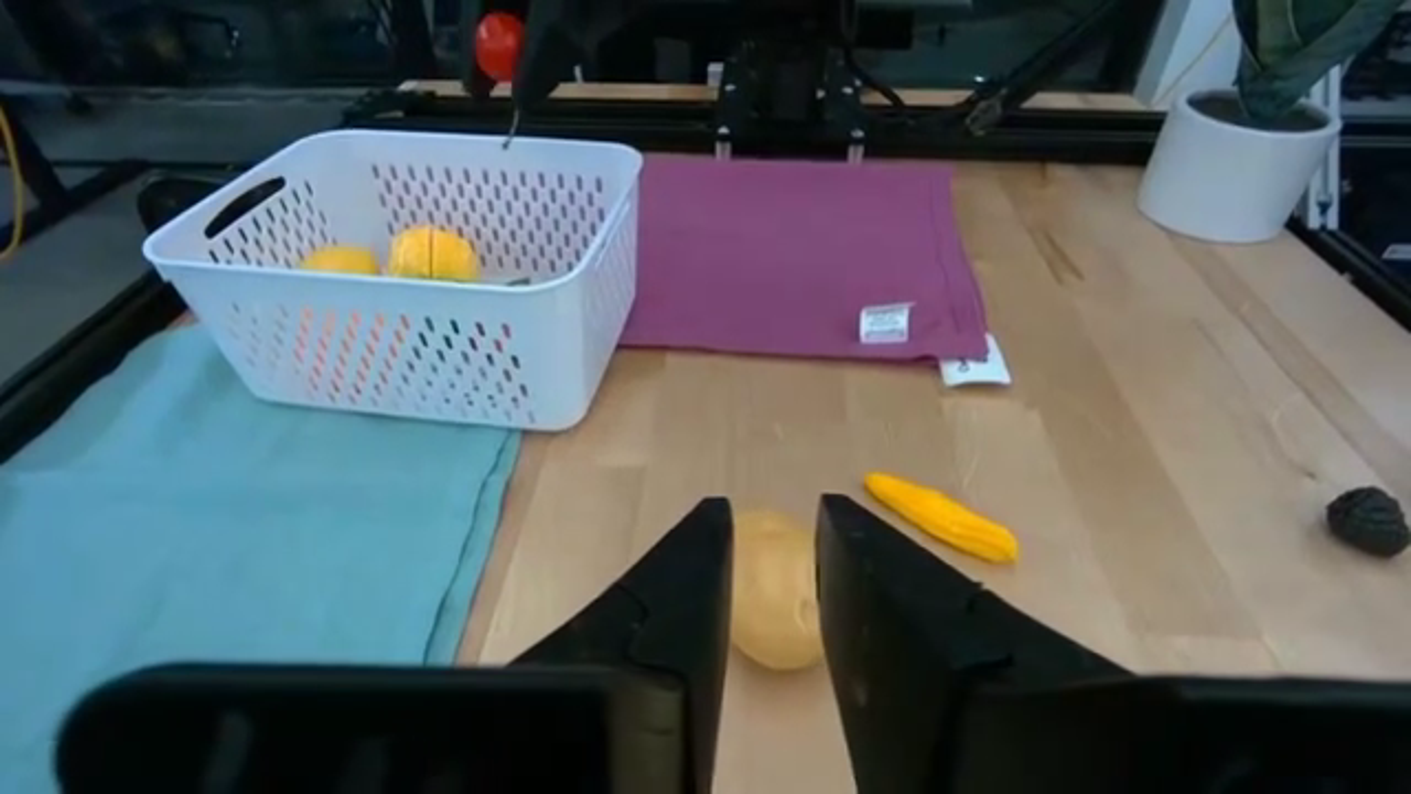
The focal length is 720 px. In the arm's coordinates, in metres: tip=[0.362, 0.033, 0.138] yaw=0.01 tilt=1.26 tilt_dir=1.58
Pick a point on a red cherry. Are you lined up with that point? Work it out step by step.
Red cherry: pixel (501, 62)
Spot straight below the gripper: below the picture
Offset right in the picture ≈ -0.098 m
Offset up in the picture ≈ 0.243 m
Picture right, in the arm's axes = (cos(yaw), sin(yaw)) = (cos(0.01), sin(0.01)) = (1.000, 0.010)
Picture up, in the arm's axes = (-sin(yaw), cos(yaw)) = (-0.010, 1.000)
Move = offset right × picture right + offset up × picture up = -0.098 × (1.000, 0.010) + 0.243 × (-0.010, 1.000) = (-0.100, 0.242) m
New position = tip + move = (0.362, 0.033) + (-0.100, 0.242) = (0.262, 0.275) m
Distance to move = √((-0.100)² + 0.242²) = 0.262 m
Lined up (within 0.02 m)? 0.262 ≥ 0.02, so no
